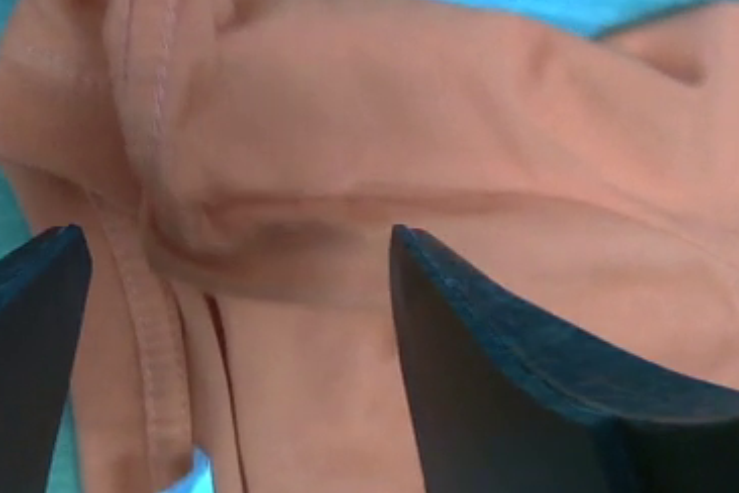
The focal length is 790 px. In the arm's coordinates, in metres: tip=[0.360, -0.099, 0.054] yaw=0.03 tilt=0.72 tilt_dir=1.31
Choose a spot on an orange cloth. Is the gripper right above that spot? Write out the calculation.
Orange cloth: pixel (687, 180)
Spot straight below the gripper: (218, 215)
Error right in the picture ~ 0.130 m
Error up in the picture ~ -0.003 m
Picture right, in the arm's axes = (cos(yaw), sin(yaw)) = (cos(0.03), sin(0.03)) = (1.000, 0.030)
Picture up, in the arm's axes = (-sin(yaw), cos(yaw)) = (-0.030, 1.000)
Move = error right * picture right + error up * picture up = 0.130 * (1.000, 0.030) + (-0.003) * (-0.030, 1.000) = (0.130, 0.001) m
Goal = tip + move = (0.360, -0.099) + (0.130, 0.001) = (0.490, -0.098) m
Length of the move = sqrt(0.130**2 + 0.001**2) = 0.130 m
Lined up (within 0.02 m)? 0.130 >= 0.02, so no
